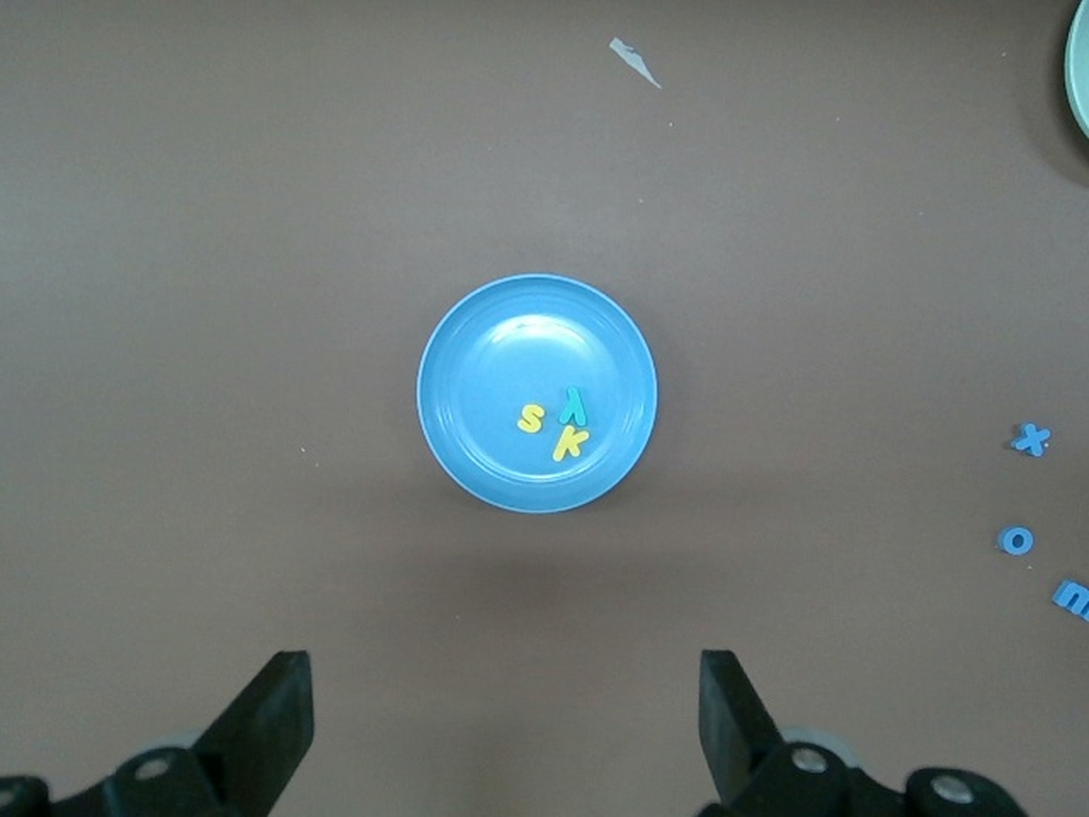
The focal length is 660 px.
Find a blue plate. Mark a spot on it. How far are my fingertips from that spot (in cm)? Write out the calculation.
Where the fingertips would meet: pixel (508, 665), depth ≈ 16.4 cm
Blue plate: pixel (538, 383), depth ≈ 55.9 cm
Forward = object depth - fingertip depth = 55.9 - 16.4 = 39.5 cm
Right of the fingertips ≈ 0.1 cm
Down from the fingertips ≈ -9.0 cm
Distance = √(forward² + right² + down²) = √(39.5² + 0.1² + (-9.0)²) = 40.5 cm
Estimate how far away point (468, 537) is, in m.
0.581
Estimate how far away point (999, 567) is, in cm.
57.2
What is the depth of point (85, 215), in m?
0.559
